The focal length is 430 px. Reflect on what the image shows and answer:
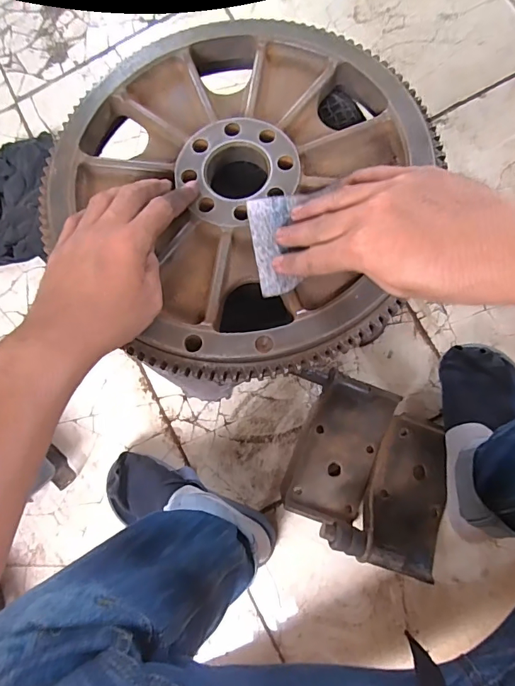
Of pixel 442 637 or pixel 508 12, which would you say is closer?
pixel 442 637

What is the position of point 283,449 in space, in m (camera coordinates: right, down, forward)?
(0.038, 0.157, 0.640)

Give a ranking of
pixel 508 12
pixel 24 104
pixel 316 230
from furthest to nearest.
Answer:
pixel 24 104 > pixel 508 12 > pixel 316 230

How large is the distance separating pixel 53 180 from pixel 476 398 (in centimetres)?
54.9

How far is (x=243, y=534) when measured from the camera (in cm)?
50.9

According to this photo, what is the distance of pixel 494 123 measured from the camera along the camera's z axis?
26.57 inches

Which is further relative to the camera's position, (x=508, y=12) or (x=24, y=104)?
(x=24, y=104)

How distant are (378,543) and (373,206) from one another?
490mm

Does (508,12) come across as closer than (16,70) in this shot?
Yes

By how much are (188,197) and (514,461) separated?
401mm

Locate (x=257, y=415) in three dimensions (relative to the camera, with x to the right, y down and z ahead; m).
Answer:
(0.000, 0.108, 0.649)

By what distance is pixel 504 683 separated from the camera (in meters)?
0.32

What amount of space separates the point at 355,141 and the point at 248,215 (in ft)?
0.36

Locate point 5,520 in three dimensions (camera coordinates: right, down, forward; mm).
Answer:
(-121, 85, 210)

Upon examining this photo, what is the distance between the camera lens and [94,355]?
0.27 meters

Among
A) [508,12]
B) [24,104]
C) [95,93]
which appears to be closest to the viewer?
[95,93]

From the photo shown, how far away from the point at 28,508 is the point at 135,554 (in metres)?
0.37

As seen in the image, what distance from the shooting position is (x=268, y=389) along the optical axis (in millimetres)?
656

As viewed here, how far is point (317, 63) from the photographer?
369 mm

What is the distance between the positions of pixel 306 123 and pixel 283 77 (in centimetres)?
5.4

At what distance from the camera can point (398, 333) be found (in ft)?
2.13

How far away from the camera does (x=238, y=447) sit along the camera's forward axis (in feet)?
2.12

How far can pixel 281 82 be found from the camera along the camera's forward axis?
1.224 feet
